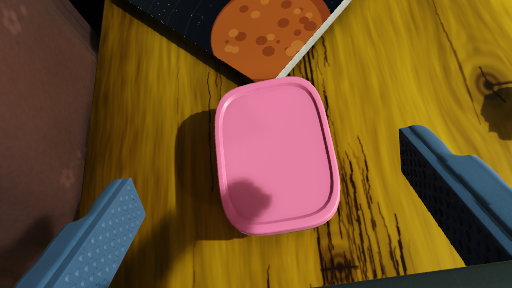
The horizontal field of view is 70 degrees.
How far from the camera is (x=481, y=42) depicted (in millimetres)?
280

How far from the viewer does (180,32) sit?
1.066ft

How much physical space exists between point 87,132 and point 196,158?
112mm

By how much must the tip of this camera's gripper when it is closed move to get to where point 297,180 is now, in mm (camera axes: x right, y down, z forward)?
(22, 10, 70)

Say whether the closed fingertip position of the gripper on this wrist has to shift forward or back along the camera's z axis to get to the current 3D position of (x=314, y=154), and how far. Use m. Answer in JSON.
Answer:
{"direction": "forward", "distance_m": 0.074}

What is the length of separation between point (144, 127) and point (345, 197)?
174 millimetres

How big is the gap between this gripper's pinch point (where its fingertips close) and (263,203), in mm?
72

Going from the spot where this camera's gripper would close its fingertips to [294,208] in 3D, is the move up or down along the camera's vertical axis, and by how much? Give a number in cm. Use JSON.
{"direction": "down", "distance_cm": 2.6}

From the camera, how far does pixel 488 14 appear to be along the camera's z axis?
288 millimetres

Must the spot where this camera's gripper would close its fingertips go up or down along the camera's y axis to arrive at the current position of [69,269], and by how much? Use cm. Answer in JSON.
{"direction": "down", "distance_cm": 2.4}

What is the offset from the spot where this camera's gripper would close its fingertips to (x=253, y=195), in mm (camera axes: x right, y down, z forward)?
(-5, 19, 71)

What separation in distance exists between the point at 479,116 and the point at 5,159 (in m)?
0.32

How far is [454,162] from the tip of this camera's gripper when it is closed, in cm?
7.1

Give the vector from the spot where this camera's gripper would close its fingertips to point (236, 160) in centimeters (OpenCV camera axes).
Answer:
(-1.6, -0.2, 8.3)

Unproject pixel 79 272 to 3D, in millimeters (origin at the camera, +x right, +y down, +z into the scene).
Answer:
(-53, 39, 110)

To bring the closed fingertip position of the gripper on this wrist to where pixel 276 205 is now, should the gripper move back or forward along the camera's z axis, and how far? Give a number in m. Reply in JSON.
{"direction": "forward", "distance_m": 0.066}

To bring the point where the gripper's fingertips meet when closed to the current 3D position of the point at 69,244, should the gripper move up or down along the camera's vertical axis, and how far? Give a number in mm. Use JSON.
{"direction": "down", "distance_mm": 19}

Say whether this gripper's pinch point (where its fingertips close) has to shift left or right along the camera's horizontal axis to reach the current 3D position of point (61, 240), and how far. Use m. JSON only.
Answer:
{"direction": "left", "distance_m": 0.067}

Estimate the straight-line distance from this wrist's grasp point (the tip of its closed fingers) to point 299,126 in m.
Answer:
0.09

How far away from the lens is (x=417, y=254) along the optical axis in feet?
0.76
